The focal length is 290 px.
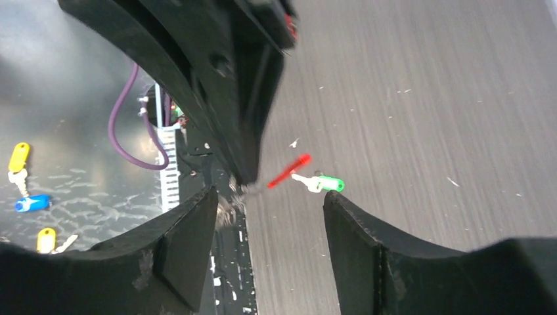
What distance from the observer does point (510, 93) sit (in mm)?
553

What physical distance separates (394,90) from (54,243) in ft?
2.059

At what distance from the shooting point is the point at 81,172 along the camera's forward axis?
0.456m

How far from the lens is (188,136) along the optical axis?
47.7 cm

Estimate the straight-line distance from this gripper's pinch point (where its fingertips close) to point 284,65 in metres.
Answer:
0.078

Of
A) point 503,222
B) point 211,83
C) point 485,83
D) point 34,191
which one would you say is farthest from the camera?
point 485,83

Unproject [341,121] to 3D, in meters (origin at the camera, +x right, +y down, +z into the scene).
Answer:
(0.119, -0.072, 0.513)

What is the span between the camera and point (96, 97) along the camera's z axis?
48.7 centimetres

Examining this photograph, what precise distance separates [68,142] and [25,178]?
0.082 m

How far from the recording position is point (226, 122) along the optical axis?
13.8 centimetres

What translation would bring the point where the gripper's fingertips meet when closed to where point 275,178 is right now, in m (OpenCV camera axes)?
(0.004, 0.012, 0.331)

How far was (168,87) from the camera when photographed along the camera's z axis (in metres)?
0.130

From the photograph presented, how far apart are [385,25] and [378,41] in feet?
0.129

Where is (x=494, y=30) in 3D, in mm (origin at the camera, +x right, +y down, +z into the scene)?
(457, -272, 584)

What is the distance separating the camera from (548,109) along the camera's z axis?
55.2 cm

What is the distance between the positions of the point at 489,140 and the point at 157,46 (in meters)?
0.612

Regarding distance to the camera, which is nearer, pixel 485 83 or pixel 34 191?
pixel 34 191

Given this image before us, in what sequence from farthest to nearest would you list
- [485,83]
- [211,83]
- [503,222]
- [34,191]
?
[485,83] → [503,222] → [34,191] → [211,83]

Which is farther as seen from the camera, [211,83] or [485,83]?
[485,83]

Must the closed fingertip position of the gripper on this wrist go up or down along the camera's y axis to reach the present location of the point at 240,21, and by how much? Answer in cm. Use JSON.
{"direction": "up", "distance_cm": 7.7}

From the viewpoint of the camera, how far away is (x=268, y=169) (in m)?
0.484

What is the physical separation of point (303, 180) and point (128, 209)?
28.6cm

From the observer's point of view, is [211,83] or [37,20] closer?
[211,83]

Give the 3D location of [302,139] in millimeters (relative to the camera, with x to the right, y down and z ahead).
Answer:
(48, -38, 500)

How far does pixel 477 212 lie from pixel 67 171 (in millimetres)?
698

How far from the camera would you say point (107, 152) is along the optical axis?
1.532 feet

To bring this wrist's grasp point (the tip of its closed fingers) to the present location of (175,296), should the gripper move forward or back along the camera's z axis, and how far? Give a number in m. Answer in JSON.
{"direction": "back", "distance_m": 0.060}
